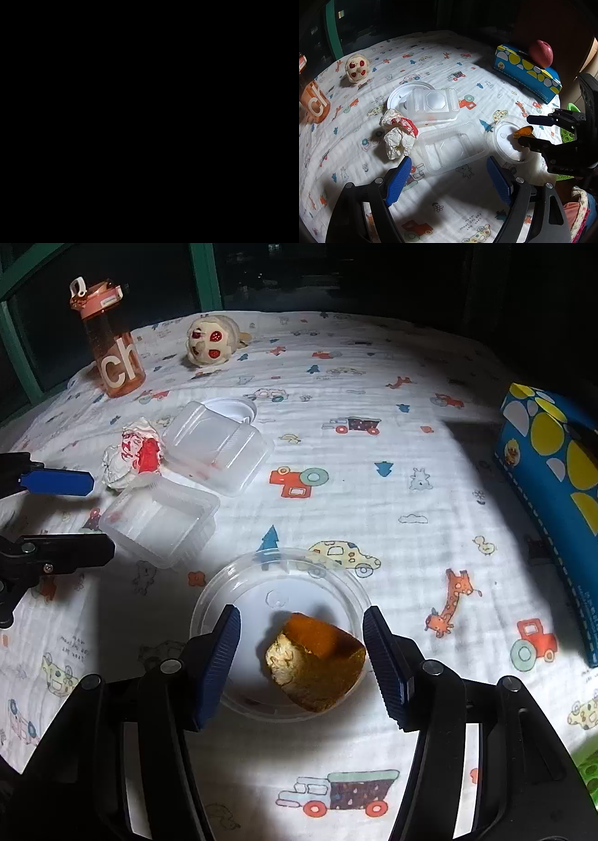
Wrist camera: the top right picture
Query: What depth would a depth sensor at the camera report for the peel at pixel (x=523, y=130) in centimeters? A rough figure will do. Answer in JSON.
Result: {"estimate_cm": 17}
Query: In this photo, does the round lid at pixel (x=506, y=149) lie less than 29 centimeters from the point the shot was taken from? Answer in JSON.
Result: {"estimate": true}
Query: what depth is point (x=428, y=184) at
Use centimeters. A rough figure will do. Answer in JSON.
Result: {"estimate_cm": 15}
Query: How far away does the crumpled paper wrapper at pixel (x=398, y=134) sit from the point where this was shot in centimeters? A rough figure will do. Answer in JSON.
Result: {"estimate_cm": 13}
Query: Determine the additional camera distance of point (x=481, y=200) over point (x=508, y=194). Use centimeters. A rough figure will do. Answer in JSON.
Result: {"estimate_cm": 7}
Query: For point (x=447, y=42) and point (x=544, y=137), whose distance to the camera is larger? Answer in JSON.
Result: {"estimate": "point (x=447, y=42)"}
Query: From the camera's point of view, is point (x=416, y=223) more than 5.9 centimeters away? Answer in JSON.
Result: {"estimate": true}
